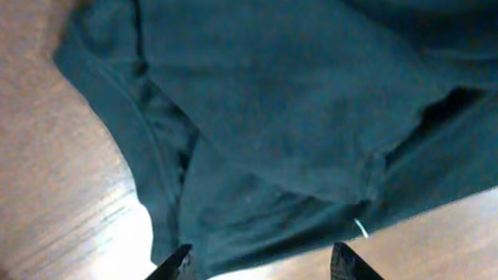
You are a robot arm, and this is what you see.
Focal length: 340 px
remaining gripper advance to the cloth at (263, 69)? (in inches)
4.1 in.
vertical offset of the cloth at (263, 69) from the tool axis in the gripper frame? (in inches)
Up 1.1 in.
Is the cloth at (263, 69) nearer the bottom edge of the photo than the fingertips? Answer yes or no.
No.
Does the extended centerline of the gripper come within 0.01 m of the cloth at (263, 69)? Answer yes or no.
No.
